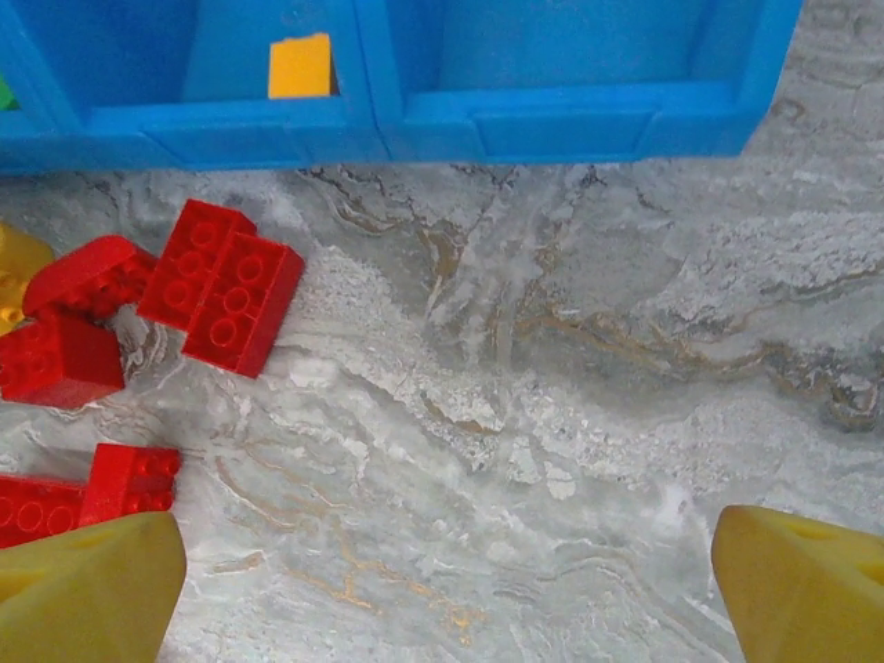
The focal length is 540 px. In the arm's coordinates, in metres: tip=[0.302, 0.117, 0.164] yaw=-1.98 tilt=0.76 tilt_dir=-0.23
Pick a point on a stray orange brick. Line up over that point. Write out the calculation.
Stray orange brick: pixel (301, 69)
Where the gripper would land: (505, 515)
Offset right in the picture ≈ -0.086 m
Offset up in the picture ≈ 0.209 m
Picture right, in the arm's axes = (cos(yaw), sin(yaw)) = (cos(-1.98), sin(-1.98)) = (-0.398, -0.917)
Picture up, in the arm's axes = (-sin(yaw), cos(yaw)) = (0.917, -0.398)
Move = offset right × picture right + offset up × picture up = -0.086 × (-0.398, -0.917) + 0.209 × (0.917, -0.398) = (0.226, -0.004) m
Goal = tip + move = (0.302, 0.117) + (0.226, -0.004) = (0.528, 0.113) m
Length of the move = √(0.226² + (-0.004)²) = 0.226 m
Lined up already (within 0.02 m)? 0.226 ≥ 0.02, so no
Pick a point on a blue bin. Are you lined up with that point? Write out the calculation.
Blue bin: pixel (504, 93)
Where the gripper would land: (505, 515)
Offset right in the picture ≈ 0.012 m
Offset up in the picture ≈ 0.163 m
Picture right, in the arm's axes = (cos(yaw), sin(yaw)) = (cos(-1.98), sin(-1.98)) = (-0.398, -0.917)
Picture up, in the arm's axes = (-sin(yaw), cos(yaw)) = (0.917, -0.398)
Move = offset right × picture right + offset up × picture up = 0.012 × (-0.398, -0.917) + 0.163 × (0.917, -0.398) = (0.145, -0.076) m
Goal = tip + move = (0.302, 0.117) + (0.145, -0.076) = (0.447, 0.041) m
Length of the move = √(0.145² + (-0.076)²) = 0.164 m
Lined up (within 0.02 m)? 0.164 ≥ 0.02, so no
